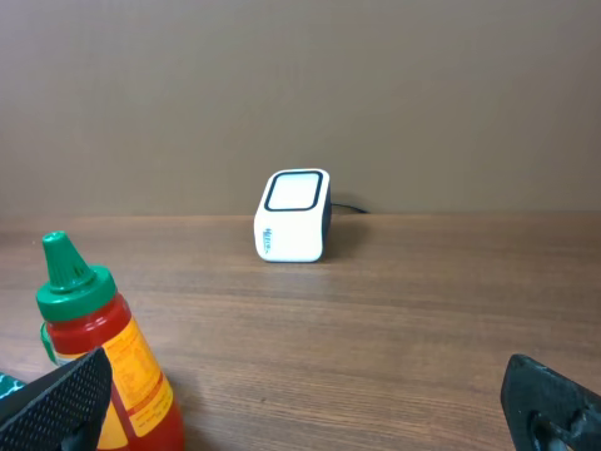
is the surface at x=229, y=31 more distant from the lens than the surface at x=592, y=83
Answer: Yes
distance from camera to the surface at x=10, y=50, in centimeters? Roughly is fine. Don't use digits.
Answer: Sixty-eight centimetres
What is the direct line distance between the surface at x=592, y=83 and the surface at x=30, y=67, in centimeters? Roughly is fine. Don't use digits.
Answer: Eighty-four centimetres
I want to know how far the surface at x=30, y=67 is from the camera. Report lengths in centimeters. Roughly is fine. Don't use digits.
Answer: Sixty-eight centimetres
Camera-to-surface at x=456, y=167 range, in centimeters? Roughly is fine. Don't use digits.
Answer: Fifty-seven centimetres
